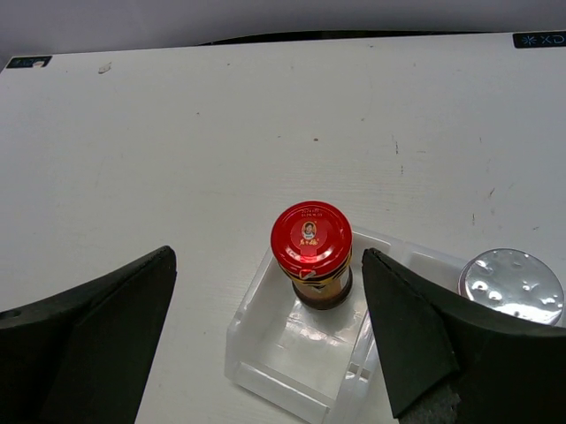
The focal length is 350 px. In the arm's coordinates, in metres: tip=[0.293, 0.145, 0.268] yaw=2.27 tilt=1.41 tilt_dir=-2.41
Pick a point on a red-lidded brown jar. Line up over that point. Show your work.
Red-lidded brown jar: at (311, 233)
Where the gripper would land: (325, 349)
Offset right in the image ≈ 0.006 m (as if seen from straight overhead; perspective puts the point's pixel left of the landing spot)
Offset up in the image ≈ 0.067 m
Image right, in the arm's axes = (cos(yaw), sin(yaw)) = (cos(2.27), sin(2.27)) = (-0.644, 0.765)
Image up, in the arm's axes = (-sin(yaw), cos(yaw)) = (-0.765, -0.644)
Move = offset right × image right + offset up × image up = 0.006 × (-0.644, 0.765) + 0.067 × (-0.765, -0.644) = (-0.055, -0.039) m
Goal = tip + move = (0.293, 0.145) + (-0.055, -0.039) = (0.238, 0.106) m
Length of the move = √((-0.055)² + (-0.039)²) = 0.067 m
Lined up already (within 0.02 m)? 0.067 ≥ 0.02, so no
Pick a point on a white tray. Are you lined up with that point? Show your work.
White tray: at (307, 359)
Where the gripper would land: (325, 349)
Offset right in the image ≈ -0.019 m
Offset up in the image ≈ -0.010 m
Image right, in the arm's axes = (cos(yaw), sin(yaw)) = (cos(2.27), sin(2.27)) = (-0.644, 0.765)
Image up, in the arm's axes = (-sin(yaw), cos(yaw)) = (-0.765, -0.644)
Move = offset right × image right + offset up × image up = -0.019 × (-0.644, 0.765) + (-0.010) × (-0.765, -0.644) = (0.020, -0.008) m
Goal = tip + move = (0.293, 0.145) + (0.020, -0.008) = (0.313, 0.137) m
Length of the move = √(0.020² + (-0.008)²) = 0.022 m
Lined up (within 0.02 m)? 0.022 ≥ 0.02, so no
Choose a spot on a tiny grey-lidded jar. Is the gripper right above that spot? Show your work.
Tiny grey-lidded jar: at (506, 280)
Where the gripper would land: (325, 349)
Offset right in the image ≈ 0.133 m
Offset up in the image ≈ 0.015 m
Image right, in the arm's axes = (cos(yaw), sin(yaw)) = (cos(2.27), sin(2.27)) = (-0.644, 0.765)
Image up, in the arm's axes = (-sin(yaw), cos(yaw)) = (-0.765, -0.644)
Move = offset right × image right + offset up × image up = 0.133 × (-0.644, 0.765) + 0.015 × (-0.765, -0.644) = (-0.097, 0.092) m
Goal = tip + move = (0.293, 0.145) + (-0.097, 0.092) = (0.196, 0.237) m
Length of the move = √((-0.097)² + 0.092²) = 0.134 m
Lined up (within 0.02 m)? 0.134 ≥ 0.02, so no
